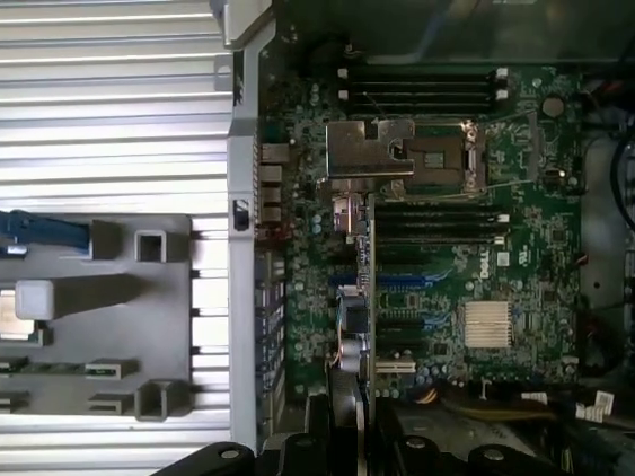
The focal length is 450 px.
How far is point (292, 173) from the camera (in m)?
0.427
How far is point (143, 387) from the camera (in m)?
0.427
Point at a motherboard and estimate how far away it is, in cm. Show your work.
Location: (478, 264)
Endpoints: (278, 238), (579, 229)
Size in pixels = √((579 - 278)² + (238 - 229)²) = 301 px
Physical size ≈ 28.9 cm
Depth = focal length × physical size / size in pixels = 450 × 28.9 / 301 = 43.2 cm
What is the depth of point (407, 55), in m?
0.410
